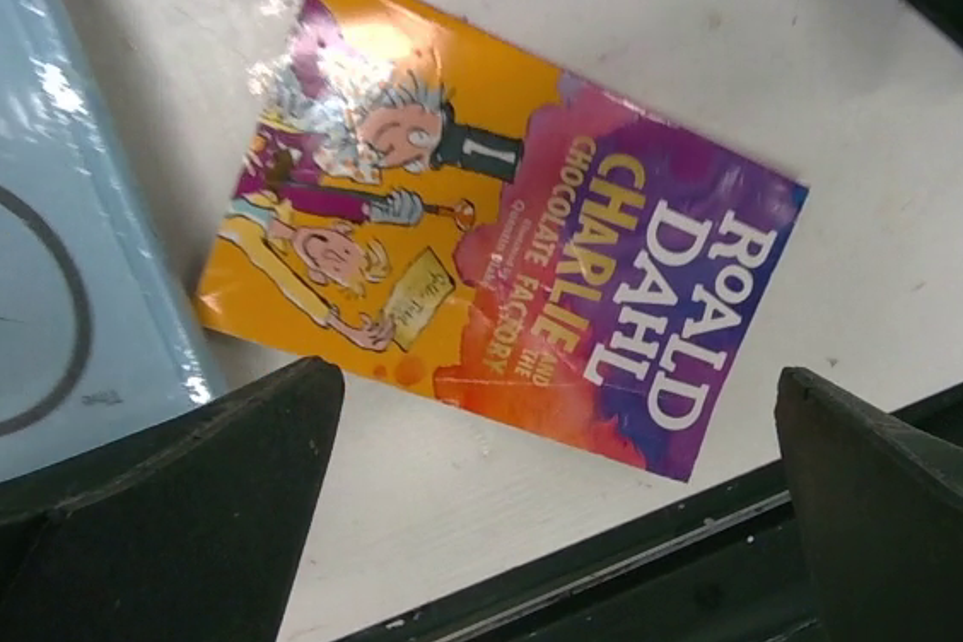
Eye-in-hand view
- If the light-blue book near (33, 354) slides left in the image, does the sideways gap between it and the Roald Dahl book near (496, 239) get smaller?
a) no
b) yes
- a)
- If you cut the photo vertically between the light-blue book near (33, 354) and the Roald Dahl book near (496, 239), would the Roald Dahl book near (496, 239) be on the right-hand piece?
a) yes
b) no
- a)
